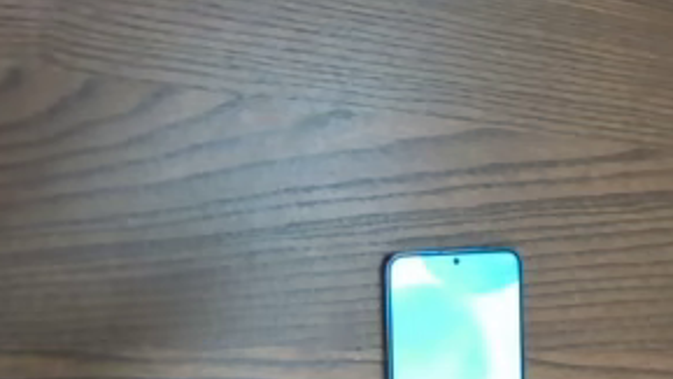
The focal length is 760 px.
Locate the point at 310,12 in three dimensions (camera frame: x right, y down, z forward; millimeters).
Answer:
(-11, -86, 380)

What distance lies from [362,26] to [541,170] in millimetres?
124

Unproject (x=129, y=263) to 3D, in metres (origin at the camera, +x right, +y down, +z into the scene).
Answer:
(-0.092, 0.034, 0.354)

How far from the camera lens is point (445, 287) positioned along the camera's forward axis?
382 mm

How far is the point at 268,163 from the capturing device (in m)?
0.372

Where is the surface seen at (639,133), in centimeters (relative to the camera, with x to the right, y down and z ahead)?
(17.6, -3.3, 42.6)

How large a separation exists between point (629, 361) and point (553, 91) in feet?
0.534

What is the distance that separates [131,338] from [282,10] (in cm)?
17.0

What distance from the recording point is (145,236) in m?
0.356

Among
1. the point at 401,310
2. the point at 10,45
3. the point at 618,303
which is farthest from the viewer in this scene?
the point at 618,303

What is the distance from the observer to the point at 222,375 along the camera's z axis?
0.362 meters

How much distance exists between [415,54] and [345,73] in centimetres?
3.9

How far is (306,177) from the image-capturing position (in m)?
0.376

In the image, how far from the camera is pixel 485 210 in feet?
1.310

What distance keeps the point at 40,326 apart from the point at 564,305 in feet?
0.866

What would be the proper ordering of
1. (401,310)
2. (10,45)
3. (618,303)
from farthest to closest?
(618,303), (401,310), (10,45)

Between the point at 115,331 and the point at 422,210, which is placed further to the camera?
the point at 422,210

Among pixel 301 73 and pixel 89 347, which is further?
pixel 301 73

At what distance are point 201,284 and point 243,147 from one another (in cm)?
6.8

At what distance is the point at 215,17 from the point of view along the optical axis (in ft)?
1.210

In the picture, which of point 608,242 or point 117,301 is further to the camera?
point 608,242

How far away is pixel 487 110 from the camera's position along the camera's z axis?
402 millimetres

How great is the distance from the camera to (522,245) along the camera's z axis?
1.326 feet
